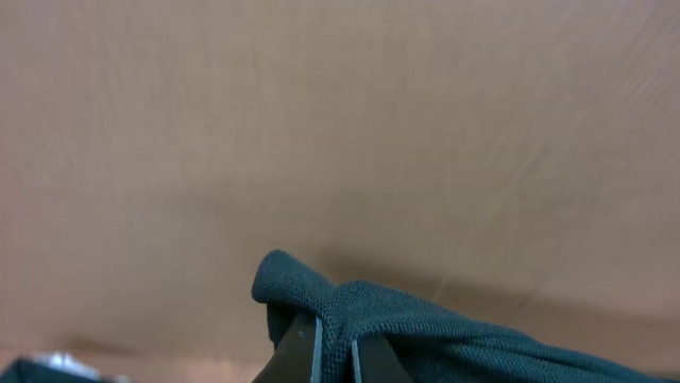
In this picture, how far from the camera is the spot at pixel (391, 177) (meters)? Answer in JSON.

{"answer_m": 0.32}

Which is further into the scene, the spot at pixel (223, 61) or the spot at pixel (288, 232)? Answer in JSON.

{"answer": "spot at pixel (288, 232)"}

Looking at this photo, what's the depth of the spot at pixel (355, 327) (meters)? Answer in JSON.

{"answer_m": 0.08}

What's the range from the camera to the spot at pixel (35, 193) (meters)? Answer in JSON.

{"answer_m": 0.33}

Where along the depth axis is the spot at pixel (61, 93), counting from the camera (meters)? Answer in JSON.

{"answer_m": 0.26}

